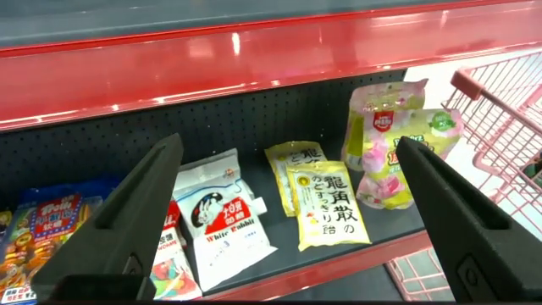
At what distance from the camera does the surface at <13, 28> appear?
156 millimeters
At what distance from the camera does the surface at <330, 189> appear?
568 millimeters
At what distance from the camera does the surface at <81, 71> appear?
152 millimeters
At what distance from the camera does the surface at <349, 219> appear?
526 millimeters
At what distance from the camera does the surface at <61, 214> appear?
504 millimeters
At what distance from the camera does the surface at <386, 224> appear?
542 millimeters
